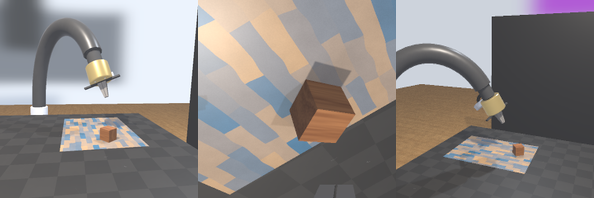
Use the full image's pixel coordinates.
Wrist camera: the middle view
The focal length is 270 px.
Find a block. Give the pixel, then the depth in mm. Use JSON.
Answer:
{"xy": [320, 112], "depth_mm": 202}

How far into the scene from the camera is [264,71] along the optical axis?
209 millimetres

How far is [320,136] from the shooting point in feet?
0.728

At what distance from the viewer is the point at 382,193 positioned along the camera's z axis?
42.6 cm

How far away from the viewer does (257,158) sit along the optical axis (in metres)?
0.279

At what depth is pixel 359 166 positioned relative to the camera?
0.344 metres

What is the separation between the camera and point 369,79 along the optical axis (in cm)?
24.0
